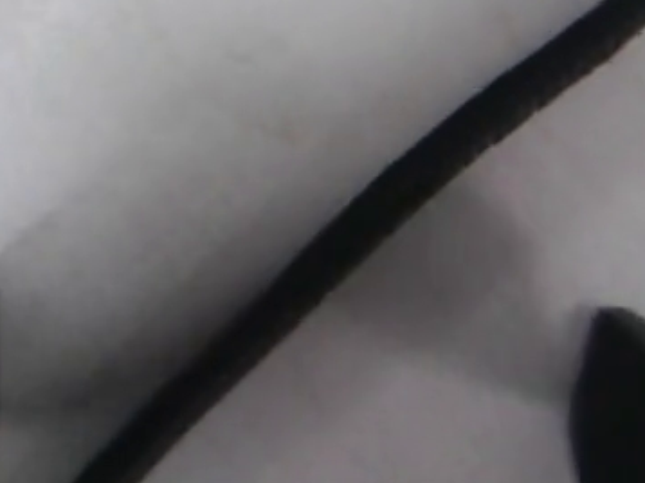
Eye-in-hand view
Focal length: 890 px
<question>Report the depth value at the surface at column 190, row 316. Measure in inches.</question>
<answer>around 4.8 in</answer>
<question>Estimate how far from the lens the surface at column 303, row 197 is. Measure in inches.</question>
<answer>around 4.7 in</answer>
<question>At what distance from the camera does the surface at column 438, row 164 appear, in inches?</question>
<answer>around 4.7 in</answer>
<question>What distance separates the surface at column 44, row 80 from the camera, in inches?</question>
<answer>around 4.5 in</answer>
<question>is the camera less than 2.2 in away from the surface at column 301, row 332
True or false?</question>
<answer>false</answer>
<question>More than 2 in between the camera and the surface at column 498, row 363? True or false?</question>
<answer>true</answer>
